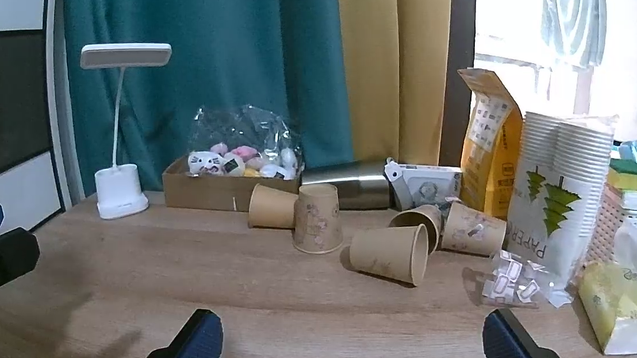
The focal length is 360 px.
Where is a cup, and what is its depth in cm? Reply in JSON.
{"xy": [317, 223], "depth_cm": 48.5}
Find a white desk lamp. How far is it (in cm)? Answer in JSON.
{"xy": [119, 195], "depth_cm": 57.5}
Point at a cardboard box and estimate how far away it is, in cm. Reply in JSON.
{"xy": [199, 192], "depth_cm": 59.6}
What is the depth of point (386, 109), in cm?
61.0
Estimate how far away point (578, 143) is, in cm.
34.1
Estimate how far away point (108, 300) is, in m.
0.348
